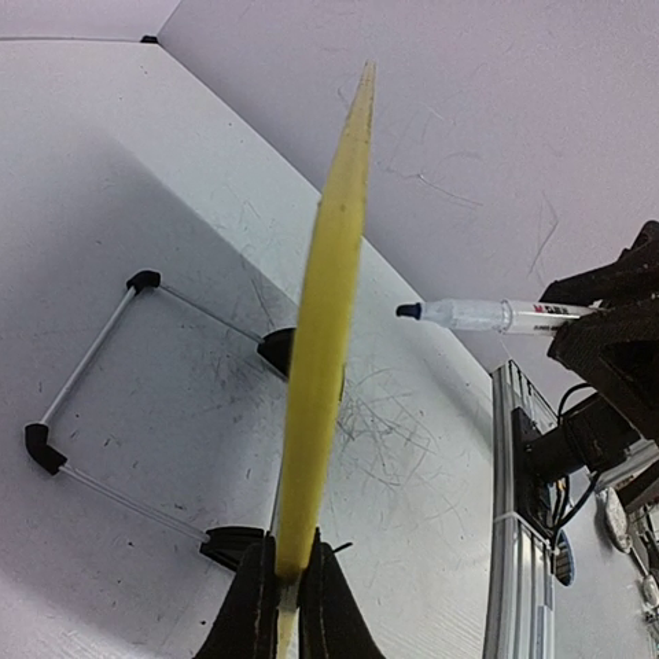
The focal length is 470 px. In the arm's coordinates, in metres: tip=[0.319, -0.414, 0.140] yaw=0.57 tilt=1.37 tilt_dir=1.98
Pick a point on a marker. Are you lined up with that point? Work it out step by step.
Marker: pixel (507, 316)
Going straight down, the gripper lands at: (100, 625)
Gap right in the image ≈ 0.036 m
Gap up in the image ≈ 0.059 m
Image right, in the arm's axes = (cos(yaw), sin(yaw)) = (cos(0.57), sin(0.57)) = (0.842, 0.540)
Image up, in the arm's axes = (-sin(yaw), cos(yaw)) = (-0.540, 0.842)
Move = gap right × image right + gap up × image up = 0.036 × (0.842, 0.540) + 0.059 × (-0.540, 0.842) = (-0.002, 0.069) m
Goal = tip + move = (0.319, -0.414) + (-0.002, 0.069) = (0.317, -0.345) m
Length of the move = √((-0.002)² + 0.069²) = 0.069 m
Lined up (within 0.02 m)? 0.069 ≥ 0.02, so no
